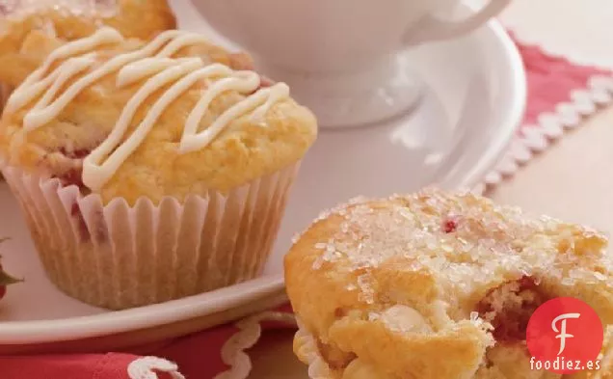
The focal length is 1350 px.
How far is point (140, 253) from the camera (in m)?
0.313
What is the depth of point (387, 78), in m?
0.396
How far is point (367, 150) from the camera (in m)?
0.378
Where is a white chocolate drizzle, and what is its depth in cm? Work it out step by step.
Pixel: (153, 81)
Edge pixels: (9, 98), (288, 91)
Size in pixels = √((288 − 9)² + (98 − 91)²) = 279 px
Actual size ≈ 6.5 cm
Depth = focal length × actual size / size in pixels = 1350 × 6.5 / 279 = 31.5 cm
